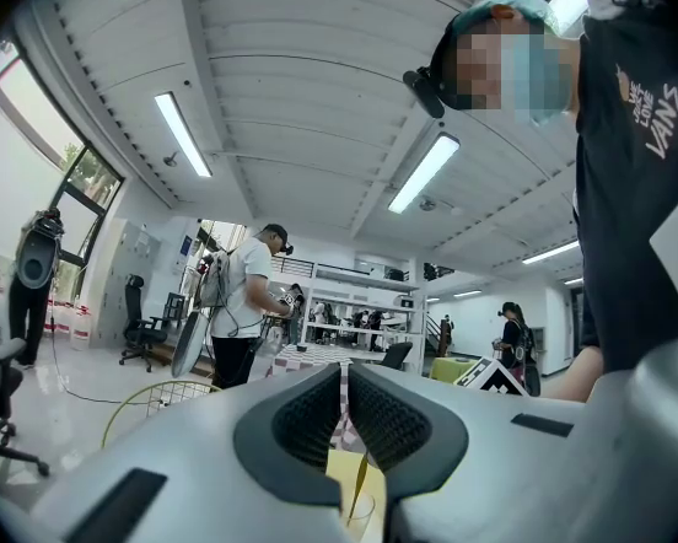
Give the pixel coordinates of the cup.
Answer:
[362, 514]

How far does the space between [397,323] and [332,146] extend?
3190 mm

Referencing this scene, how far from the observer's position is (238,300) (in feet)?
3.695

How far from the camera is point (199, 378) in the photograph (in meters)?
2.043

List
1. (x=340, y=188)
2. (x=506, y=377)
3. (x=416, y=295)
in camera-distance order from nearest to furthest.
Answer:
(x=506, y=377) → (x=340, y=188) → (x=416, y=295)

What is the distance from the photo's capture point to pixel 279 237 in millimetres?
1480

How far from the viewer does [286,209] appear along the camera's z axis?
3.580 meters

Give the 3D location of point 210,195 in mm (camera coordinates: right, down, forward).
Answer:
(-2629, -1559, 3254)

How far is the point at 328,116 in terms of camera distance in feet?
5.478

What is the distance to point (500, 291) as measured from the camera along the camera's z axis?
14.841 feet

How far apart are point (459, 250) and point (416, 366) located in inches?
114.71

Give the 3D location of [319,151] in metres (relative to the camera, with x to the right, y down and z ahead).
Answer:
(-0.254, -1.550, 2.166)

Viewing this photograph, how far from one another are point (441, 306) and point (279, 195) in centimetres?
625.0

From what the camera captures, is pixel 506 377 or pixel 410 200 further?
pixel 410 200

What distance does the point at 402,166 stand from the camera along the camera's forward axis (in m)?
2.204

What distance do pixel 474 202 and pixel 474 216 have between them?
0.368 metres

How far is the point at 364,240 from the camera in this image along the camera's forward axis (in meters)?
4.108

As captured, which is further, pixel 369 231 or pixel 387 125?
pixel 369 231
